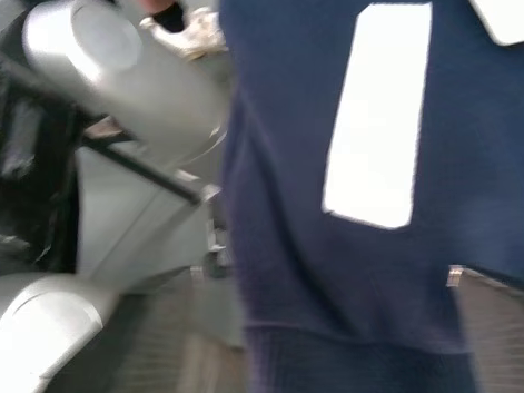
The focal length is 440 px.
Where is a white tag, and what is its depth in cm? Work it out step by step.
Location: (377, 128)
Endpoints: (338, 109), (420, 117)
Size in pixels = √((420 − 338)² + (117 − 109)²) = 82 px
Actual size ≈ 2.5 cm
Depth = focal length × actual size ÷ size in pixels = 440 × 2.5 ÷ 82 = 13.4 cm
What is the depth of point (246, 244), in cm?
13.0
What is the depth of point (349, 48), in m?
0.15
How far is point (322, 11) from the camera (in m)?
0.17
